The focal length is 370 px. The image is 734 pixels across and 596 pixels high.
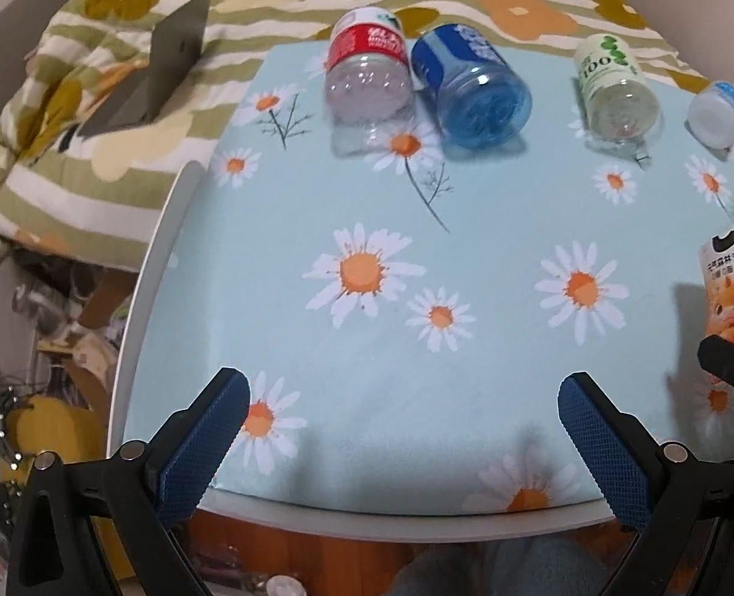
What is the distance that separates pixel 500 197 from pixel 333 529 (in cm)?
21.3

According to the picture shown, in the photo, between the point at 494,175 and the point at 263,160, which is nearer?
the point at 494,175

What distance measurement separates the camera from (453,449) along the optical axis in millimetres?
168

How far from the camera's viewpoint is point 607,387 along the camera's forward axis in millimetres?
170

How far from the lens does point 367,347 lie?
19.3cm

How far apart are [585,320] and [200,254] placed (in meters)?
0.235

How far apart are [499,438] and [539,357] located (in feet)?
0.163

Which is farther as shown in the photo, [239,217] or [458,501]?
[239,217]

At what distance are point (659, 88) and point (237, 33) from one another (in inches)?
33.62

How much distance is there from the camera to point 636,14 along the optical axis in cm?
59.3

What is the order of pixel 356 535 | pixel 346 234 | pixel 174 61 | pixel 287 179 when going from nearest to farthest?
pixel 356 535, pixel 346 234, pixel 287 179, pixel 174 61

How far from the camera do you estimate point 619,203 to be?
0.212 meters

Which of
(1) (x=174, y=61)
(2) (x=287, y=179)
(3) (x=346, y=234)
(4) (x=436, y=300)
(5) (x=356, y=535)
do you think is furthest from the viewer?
(1) (x=174, y=61)

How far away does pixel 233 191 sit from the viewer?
24.0 centimetres

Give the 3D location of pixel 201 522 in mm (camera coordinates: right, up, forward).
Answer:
(-465, -619, 799)

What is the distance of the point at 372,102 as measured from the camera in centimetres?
21.4

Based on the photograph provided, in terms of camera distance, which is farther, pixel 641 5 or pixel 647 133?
pixel 641 5

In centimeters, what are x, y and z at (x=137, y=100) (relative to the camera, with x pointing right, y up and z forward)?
(-50.4, 40.0, 59.2)

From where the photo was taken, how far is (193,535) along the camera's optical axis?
30.81 inches

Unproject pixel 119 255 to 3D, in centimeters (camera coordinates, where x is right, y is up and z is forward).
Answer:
(-51.1, 7.3, 62.9)

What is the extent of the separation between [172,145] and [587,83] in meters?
0.620

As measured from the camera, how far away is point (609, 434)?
73 mm

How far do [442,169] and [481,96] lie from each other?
57 millimetres
